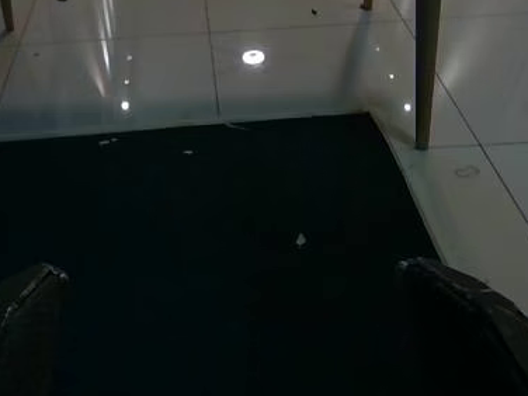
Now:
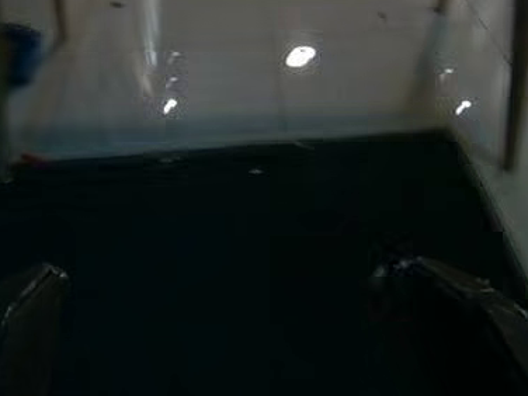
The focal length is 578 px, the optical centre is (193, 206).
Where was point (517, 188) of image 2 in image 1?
[426, 164]
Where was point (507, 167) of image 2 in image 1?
[419, 145]
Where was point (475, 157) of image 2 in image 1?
[392, 138]
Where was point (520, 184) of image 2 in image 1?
[428, 160]
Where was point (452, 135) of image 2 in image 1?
[373, 117]
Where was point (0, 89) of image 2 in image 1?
out of view
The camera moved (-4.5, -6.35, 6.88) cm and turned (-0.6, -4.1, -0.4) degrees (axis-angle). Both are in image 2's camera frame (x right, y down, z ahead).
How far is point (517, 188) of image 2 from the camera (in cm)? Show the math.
In image 1: (426, 164)
Lens distortion: small
With the camera's turn undone = (426, 164) rotated by (0.6, 4.1, 0.4) degrees = (476, 158)
Shift in x = 476 - 517 = -41 px
Pixels from centre = 476 - 193 = 283 px
Depth = (focal length * move right - pixels from centre * move ahead) / shift = (578 * (-4.5) - 283 * 6.88) / (-41) = (-2601 - 1947.04) / (-41) = -4548.04 / (-41) = 110.9 cm
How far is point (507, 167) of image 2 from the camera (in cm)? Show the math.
In image 1: (419, 145)
Lens distortion: small
With the camera's turn undone = (419, 145) rotated by (0.6, 4.1, 0.4) degrees = (469, 139)
Shift in x = 469 - 507 = -38 px
Pixels from centre = 469 - 193 = 276 px
Depth = (focal length * move right - pixels from centre * move ahead) / shift = (578 * (-4.5) - 276 * 6.88) / (-38) = (-2601 - 1898.88) / (-38) = -4499.88 / (-38) = 118.4 cm
